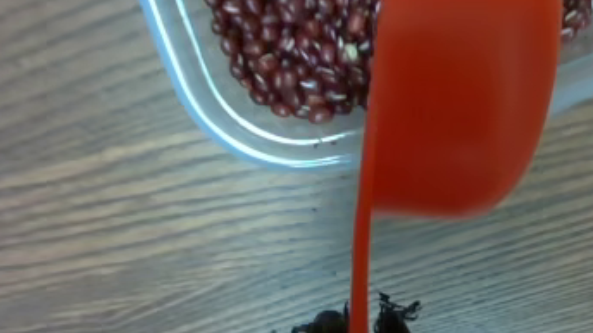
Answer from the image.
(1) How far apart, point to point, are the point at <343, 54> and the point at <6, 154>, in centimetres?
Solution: Approximately 16.4 cm.
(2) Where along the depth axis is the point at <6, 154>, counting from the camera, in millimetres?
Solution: Approximately 265 mm.
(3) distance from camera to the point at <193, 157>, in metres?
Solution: Approximately 0.253 m.
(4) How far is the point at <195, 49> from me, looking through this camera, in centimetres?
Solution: Approximately 17.6 cm.
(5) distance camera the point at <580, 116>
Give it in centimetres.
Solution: Approximately 22.5 cm.
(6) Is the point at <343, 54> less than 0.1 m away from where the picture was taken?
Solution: No.
